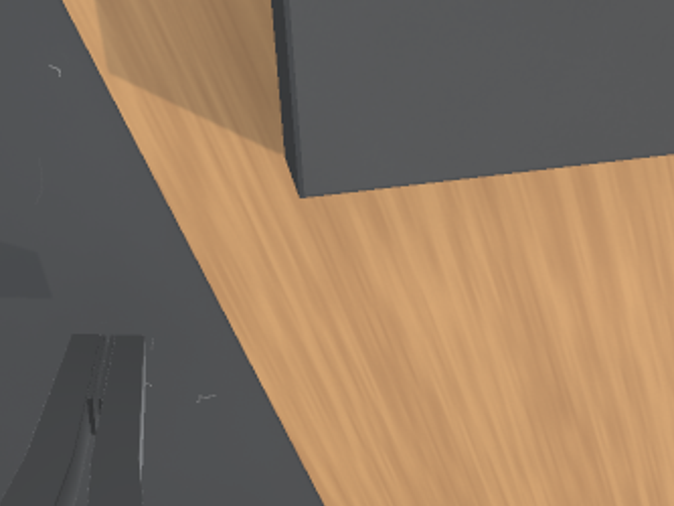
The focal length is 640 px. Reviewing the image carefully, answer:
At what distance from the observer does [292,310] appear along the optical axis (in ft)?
0.482

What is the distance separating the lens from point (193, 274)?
0.139 m

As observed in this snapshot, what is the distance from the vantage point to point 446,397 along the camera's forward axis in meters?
0.165

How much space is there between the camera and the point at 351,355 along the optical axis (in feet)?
0.508

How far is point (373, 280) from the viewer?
0.482 ft

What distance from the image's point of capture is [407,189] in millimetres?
139

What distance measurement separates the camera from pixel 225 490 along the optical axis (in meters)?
0.168
